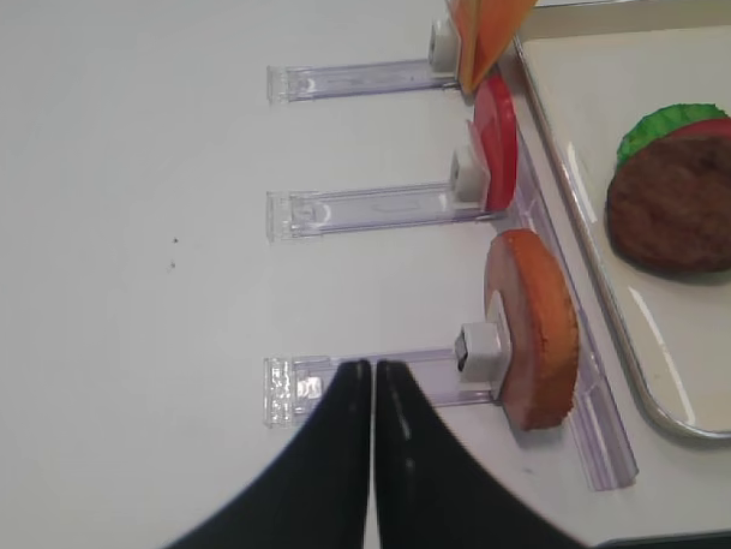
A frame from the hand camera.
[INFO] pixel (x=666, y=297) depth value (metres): 0.328
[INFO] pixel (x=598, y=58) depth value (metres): 0.433
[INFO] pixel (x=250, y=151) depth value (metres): 0.415
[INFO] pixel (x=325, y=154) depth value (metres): 0.408
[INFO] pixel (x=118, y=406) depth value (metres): 0.325
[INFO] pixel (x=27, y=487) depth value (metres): 0.307
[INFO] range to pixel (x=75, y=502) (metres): 0.301
